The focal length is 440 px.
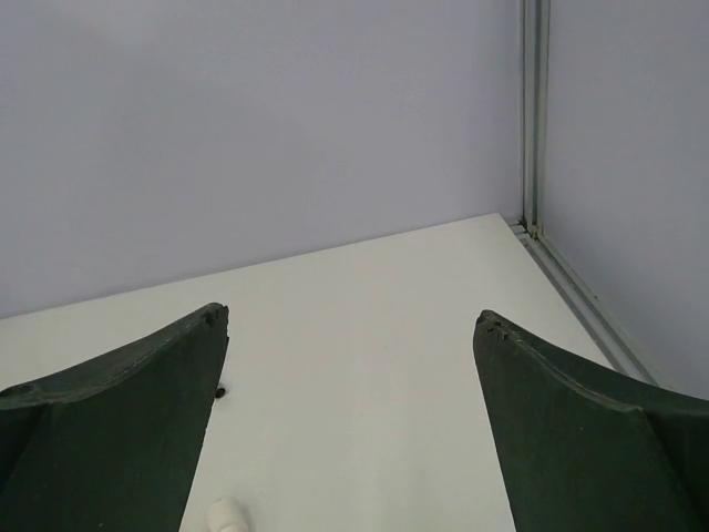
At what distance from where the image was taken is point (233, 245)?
31.16 inches

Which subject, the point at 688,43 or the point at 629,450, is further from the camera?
the point at 688,43

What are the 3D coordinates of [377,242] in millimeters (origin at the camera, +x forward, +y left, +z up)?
(786, -38, 42)

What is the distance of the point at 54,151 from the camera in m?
0.678

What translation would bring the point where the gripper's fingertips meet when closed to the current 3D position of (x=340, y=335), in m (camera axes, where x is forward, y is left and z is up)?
(0.453, 0.019, -0.079)

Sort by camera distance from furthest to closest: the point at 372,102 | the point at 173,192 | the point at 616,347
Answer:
the point at 173,192, the point at 372,102, the point at 616,347

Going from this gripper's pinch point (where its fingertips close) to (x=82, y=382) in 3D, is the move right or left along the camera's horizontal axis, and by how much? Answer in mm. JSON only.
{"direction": "left", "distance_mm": 49}

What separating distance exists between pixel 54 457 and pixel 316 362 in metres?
0.513

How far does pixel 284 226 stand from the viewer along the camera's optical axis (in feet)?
2.547

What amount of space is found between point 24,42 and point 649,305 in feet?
2.869

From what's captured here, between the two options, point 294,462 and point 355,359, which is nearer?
point 294,462

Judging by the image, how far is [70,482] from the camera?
0.227 ft

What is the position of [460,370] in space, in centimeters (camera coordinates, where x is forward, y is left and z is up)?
(51.1, -12.3, -12.4)

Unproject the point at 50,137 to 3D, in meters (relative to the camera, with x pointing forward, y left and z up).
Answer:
(0.666, 0.475, 0.198)

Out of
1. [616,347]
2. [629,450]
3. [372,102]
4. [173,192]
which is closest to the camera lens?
[629,450]

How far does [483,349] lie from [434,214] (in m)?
0.662

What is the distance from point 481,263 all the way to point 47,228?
74.1 cm

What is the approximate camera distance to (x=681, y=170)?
15.70 inches

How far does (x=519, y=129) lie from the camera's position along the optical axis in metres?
0.702

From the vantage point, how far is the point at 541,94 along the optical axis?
0.644 meters

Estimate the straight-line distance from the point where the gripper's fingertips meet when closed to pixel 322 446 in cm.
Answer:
36.2

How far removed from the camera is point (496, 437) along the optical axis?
4.91 inches

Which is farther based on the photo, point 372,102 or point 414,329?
point 372,102

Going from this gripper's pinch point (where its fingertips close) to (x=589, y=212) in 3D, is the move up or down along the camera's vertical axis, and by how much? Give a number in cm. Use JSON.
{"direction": "up", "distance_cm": 9.0}

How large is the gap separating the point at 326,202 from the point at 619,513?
70.7 cm

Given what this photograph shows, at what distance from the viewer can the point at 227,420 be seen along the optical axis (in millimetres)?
519

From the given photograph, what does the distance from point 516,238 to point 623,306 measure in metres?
0.202
